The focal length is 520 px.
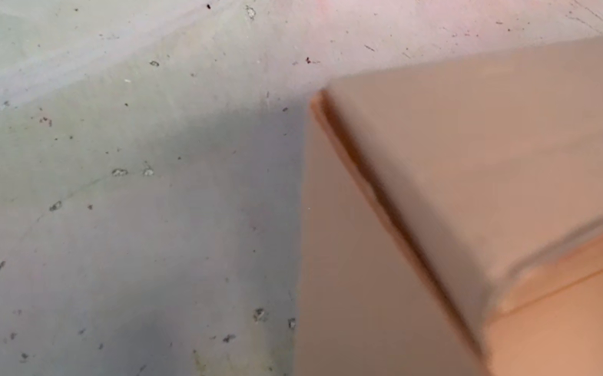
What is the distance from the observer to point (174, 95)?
21.4 cm

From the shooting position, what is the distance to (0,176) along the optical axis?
0.198 m

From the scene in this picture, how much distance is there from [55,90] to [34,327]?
0.268 feet

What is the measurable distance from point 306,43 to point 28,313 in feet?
0.433

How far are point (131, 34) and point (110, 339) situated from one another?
0.373 ft

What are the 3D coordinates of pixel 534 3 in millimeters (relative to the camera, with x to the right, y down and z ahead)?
(122, -91, 247)

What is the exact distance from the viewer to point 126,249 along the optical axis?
0.610 ft

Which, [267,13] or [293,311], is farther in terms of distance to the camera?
[267,13]

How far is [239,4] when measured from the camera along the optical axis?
0.237m

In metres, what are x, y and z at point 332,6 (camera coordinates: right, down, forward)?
(0.016, -0.080, 0.239)

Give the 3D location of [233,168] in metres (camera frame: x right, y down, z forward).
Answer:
(-0.022, -0.007, 0.200)

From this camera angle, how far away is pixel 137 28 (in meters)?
0.228

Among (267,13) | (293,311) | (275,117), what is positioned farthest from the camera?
(267,13)

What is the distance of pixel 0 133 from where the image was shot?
205 millimetres

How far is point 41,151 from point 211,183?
2.25 inches

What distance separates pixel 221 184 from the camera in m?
0.197

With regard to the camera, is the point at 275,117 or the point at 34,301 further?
the point at 275,117

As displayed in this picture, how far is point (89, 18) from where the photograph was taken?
230mm

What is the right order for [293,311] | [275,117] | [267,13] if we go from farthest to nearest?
1. [267,13]
2. [275,117]
3. [293,311]

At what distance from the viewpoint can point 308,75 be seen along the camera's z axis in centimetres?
22.0

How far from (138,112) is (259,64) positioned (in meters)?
0.048

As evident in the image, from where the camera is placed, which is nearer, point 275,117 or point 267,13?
point 275,117
